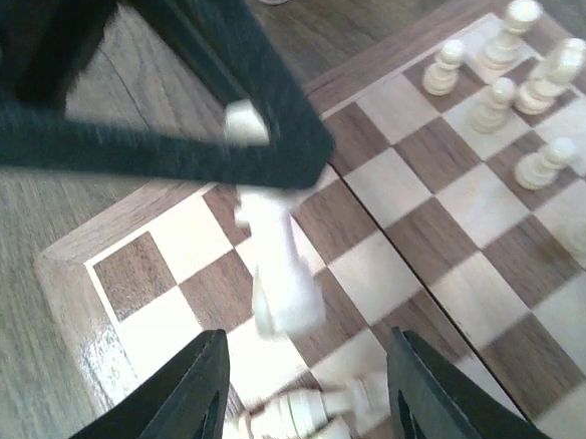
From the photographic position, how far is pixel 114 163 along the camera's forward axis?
69 mm

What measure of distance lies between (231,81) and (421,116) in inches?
5.07

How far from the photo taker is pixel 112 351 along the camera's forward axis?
0.558 feet

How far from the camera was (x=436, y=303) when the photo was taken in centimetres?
16.2

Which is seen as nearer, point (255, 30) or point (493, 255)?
point (255, 30)

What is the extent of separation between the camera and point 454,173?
0.584 feet

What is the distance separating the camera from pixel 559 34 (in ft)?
0.642

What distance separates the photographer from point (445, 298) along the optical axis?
0.161m

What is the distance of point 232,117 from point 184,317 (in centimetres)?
10.9

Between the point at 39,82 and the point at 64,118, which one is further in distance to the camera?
the point at 39,82

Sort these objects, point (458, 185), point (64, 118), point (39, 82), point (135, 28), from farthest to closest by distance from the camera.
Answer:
1. point (135, 28)
2. point (458, 185)
3. point (39, 82)
4. point (64, 118)

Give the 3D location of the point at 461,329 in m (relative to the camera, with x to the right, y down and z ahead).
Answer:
(0.068, 0.044, 0.157)

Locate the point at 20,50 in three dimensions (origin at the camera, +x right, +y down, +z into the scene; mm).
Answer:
(-46, -29, 66)

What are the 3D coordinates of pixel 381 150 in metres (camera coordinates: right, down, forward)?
(0.042, -0.033, 0.185)

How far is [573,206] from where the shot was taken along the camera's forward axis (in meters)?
0.168

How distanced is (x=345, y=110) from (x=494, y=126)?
7.0cm

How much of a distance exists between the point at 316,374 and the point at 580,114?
6.76 inches

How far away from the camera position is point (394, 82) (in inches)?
7.70

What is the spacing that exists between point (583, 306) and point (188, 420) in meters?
0.160

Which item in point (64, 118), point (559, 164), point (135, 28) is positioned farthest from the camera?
point (135, 28)

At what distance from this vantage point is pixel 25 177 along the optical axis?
0.230 meters

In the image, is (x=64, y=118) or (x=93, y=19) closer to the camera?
(x=64, y=118)

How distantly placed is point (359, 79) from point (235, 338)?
139 mm
